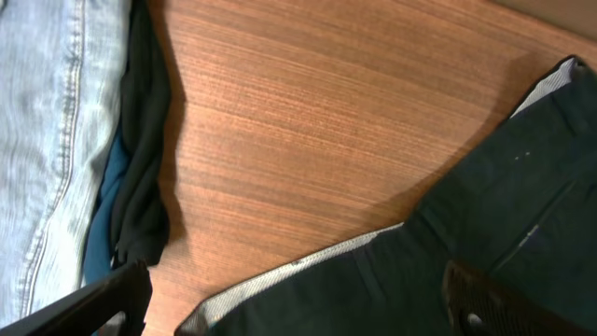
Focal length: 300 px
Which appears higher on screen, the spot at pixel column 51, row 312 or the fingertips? the fingertips
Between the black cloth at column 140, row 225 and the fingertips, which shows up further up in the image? the black cloth at column 140, row 225
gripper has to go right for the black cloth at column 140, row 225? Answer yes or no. no
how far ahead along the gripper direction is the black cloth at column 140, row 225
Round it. approx. 4 inches
